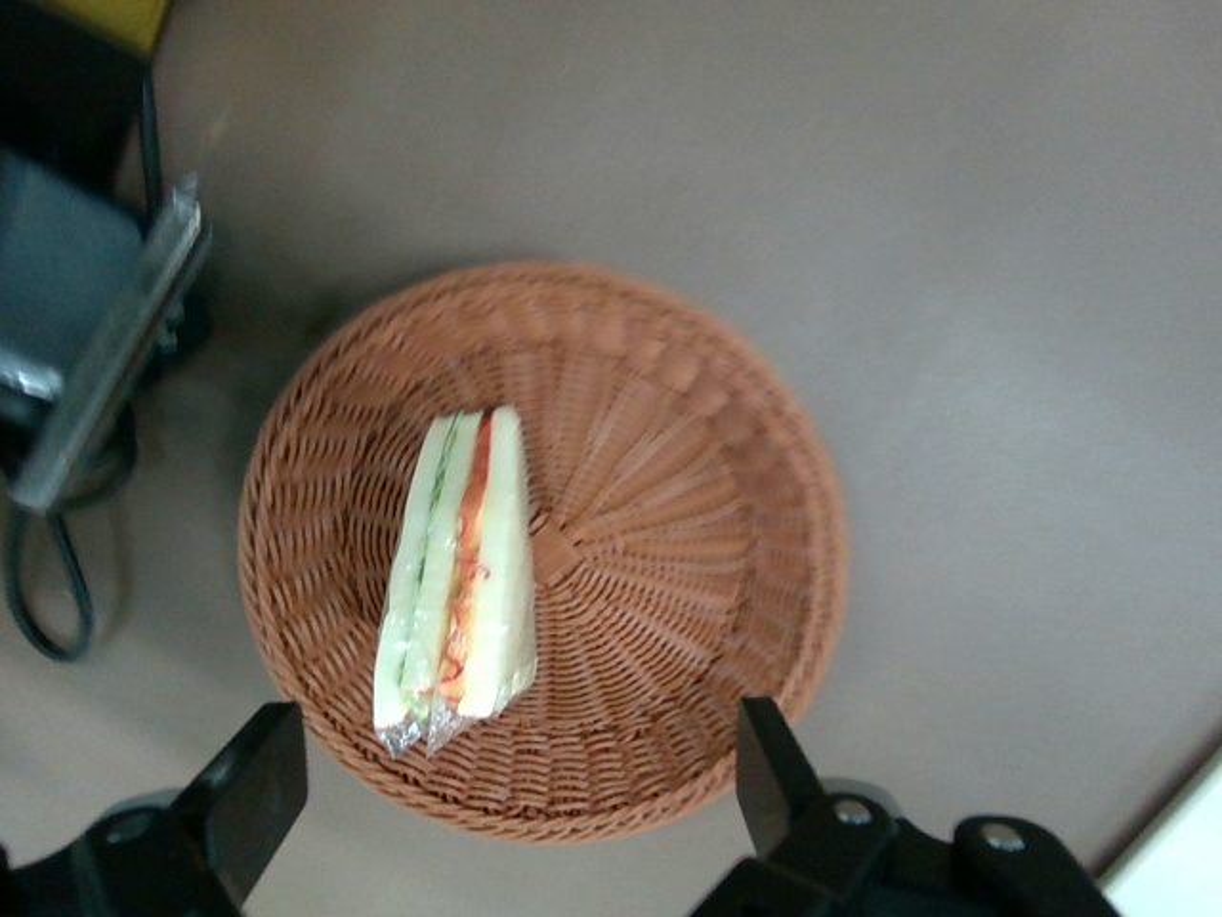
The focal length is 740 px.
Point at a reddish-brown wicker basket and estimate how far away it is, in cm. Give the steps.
Position in the image: (690, 524)
Edges: (335, 756), (746, 345)
Apparent size = √((746 − 335)² + (756 − 345)²) = 581 px
True size ≈ 29.3 cm
Depth = focal length × true size ÷ apparent size = 740 × 29.3 ÷ 581 = 37.3 cm
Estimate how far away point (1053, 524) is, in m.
0.398
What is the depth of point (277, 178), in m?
0.373
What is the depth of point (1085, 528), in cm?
39.7
